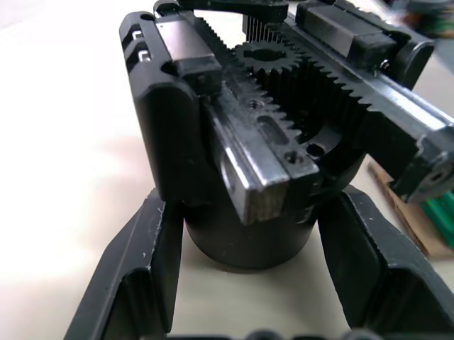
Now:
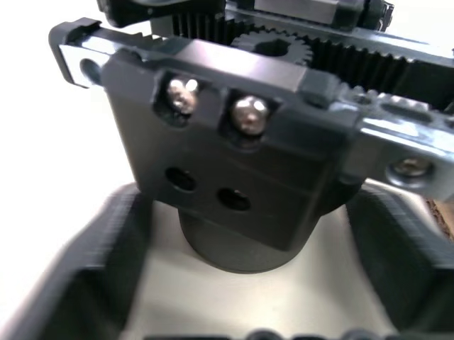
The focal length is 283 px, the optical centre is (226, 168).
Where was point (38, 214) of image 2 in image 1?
[59, 204]
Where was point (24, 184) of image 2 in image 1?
[45, 183]
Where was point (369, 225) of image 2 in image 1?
on the gripper
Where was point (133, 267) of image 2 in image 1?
on the gripper
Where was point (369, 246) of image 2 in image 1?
on the gripper
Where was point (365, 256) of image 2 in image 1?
on the gripper
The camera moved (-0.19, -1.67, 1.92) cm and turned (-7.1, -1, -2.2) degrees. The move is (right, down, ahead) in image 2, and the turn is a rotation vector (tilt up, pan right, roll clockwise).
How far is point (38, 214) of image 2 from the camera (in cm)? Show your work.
Same point in image 1: (59, 204)
Lens distortion: small
With the camera's turn undone = (59, 204) rotated by (7.1, 1, 2.2) degrees = (66, 162)
Parallax in y = 162 - 214 = -52 px
Pixels from centre = 162 - 168 = -6 px
Depth = (focal length * move down - pixels from centre * move ahead) / parallax = (283 * (-1.67) - (-6) * 1.92) / (-52) = (-472.61 - (-11.52)) / (-52) = -461.09 / (-52) = 8.9 cm
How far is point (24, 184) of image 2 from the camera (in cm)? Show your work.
Same point in image 1: (45, 183)
Lens distortion: small
With the camera's turn undone = (45, 183) rotated by (7.1, 1, 2.2) degrees = (52, 141)
Parallax in y = 141 - 184 = -43 px
Pixels from centre = 141 - 168 = -27 px
Depth = (focal length * move down - pixels from centre * move ahead) / parallax = (283 * (-1.67) - (-27) * 1.92) / (-43) = (-472.61 - (-51.84)) / (-43) = -420.77 / (-43) = 9.8 cm
